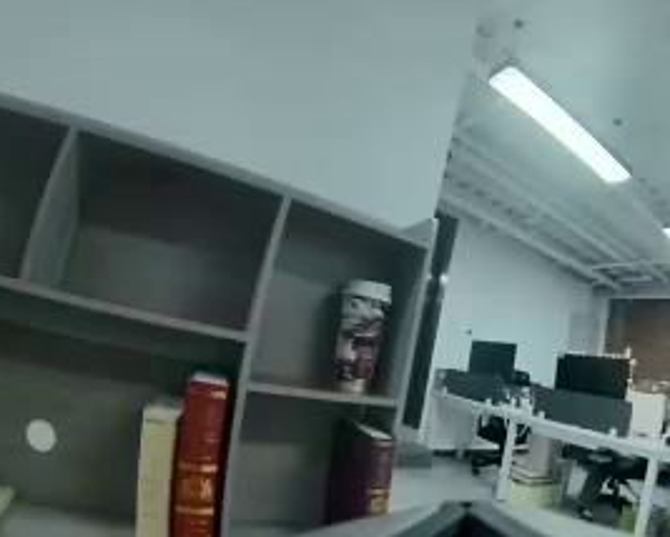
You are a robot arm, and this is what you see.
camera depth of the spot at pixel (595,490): 1.86 metres
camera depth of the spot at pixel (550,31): 1.61 metres
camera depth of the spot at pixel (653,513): 1.47 metres
